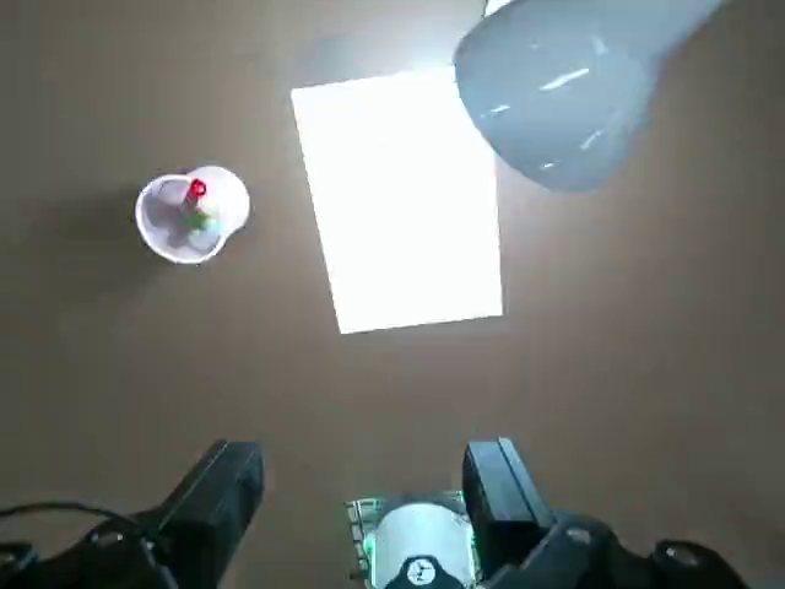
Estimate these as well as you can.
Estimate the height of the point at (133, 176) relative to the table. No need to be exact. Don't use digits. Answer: Zero millimetres
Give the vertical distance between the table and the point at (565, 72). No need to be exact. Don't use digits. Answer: Three hundred ten millimetres
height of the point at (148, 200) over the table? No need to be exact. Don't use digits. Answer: Eighty-four millimetres
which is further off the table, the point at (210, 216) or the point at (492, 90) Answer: The point at (492, 90)
